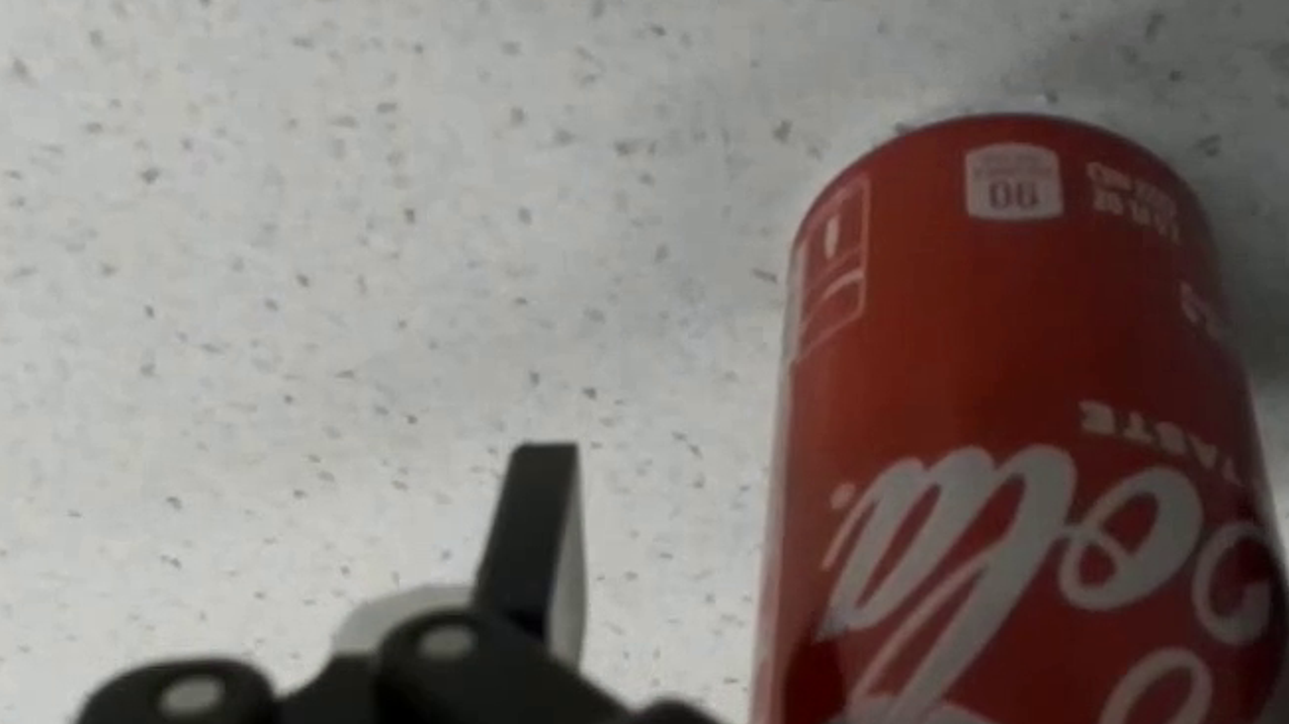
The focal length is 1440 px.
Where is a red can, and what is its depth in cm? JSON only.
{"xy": [1031, 626], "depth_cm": 12.8}
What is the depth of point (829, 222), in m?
0.183
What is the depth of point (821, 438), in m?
0.157
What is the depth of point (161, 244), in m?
0.217
